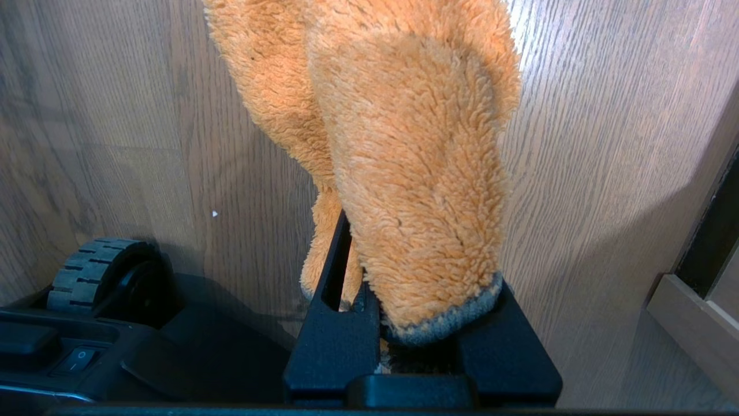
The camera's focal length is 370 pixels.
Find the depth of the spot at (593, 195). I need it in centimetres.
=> 39.3 centimetres
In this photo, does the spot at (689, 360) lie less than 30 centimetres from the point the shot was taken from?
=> No
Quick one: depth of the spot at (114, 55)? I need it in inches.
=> 15.4 inches
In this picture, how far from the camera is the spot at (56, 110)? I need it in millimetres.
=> 424 millimetres
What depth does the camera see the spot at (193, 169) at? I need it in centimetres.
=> 44.1 centimetres
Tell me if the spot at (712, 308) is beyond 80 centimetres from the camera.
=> No
